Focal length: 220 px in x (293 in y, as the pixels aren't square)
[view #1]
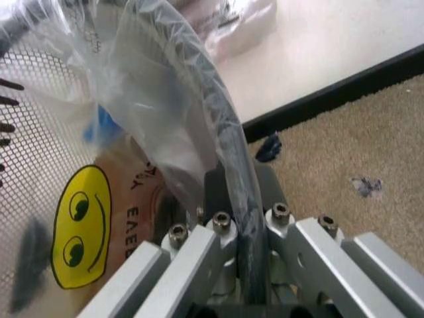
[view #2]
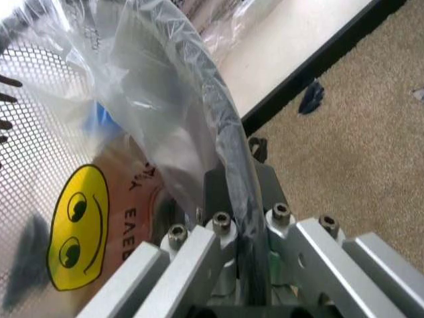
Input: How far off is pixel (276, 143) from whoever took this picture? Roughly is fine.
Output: 51 cm.
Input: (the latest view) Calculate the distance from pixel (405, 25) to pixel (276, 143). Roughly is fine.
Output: 28 cm.
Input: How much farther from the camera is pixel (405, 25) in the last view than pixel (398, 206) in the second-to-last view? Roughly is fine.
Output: 7 cm.
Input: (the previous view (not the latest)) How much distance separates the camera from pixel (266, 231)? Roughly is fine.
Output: 9 cm.
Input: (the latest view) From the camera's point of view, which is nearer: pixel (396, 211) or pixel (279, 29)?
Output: Pixel (396, 211).
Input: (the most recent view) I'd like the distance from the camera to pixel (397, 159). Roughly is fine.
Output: 35 cm.
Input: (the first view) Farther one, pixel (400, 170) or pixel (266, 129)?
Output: Pixel (266, 129).
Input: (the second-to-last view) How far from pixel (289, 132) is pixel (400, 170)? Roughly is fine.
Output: 20 cm.
